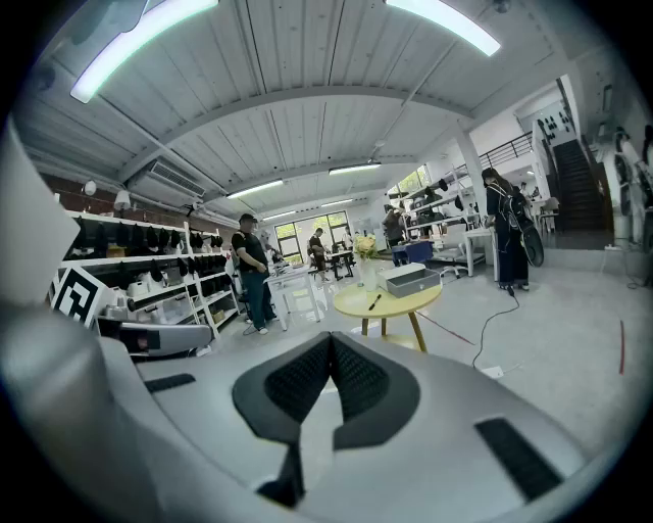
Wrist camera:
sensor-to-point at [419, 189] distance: 314 centimeters
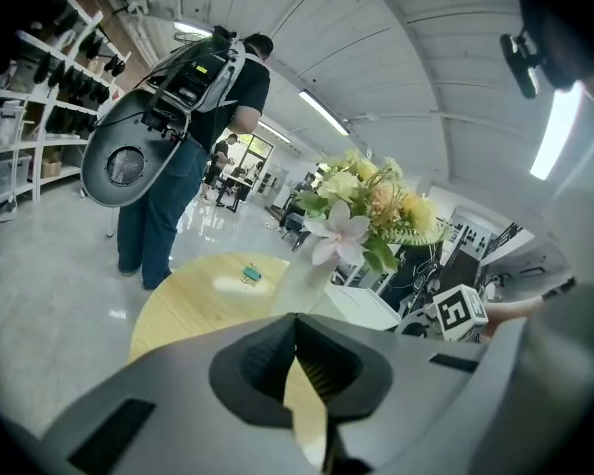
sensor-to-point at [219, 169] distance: 302 centimeters
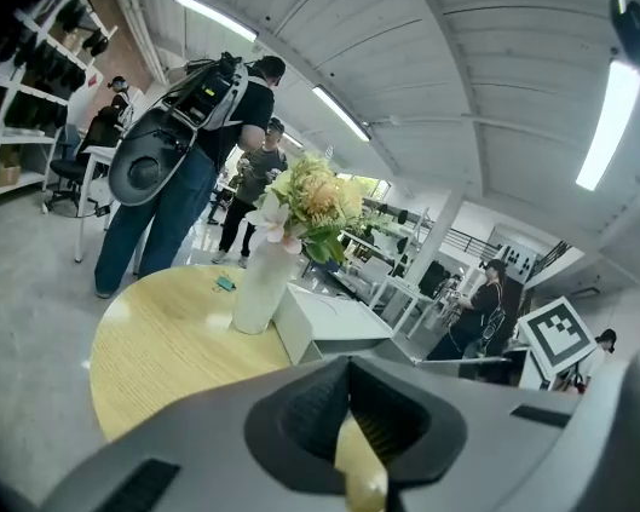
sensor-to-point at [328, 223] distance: 21 centimeters
